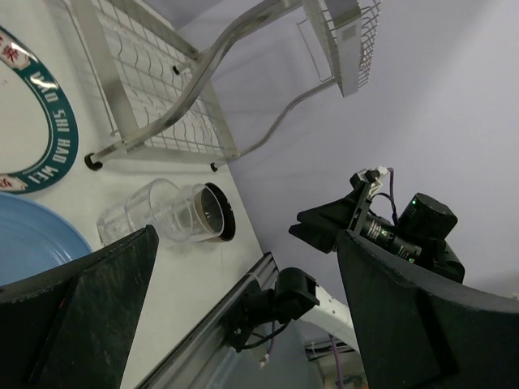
Only counting the approach direction, the blue plate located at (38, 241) is forward of the fingertip plane by 7.5 centimeters.
Aligning the TCP with the blue plate requires a shift to the left.
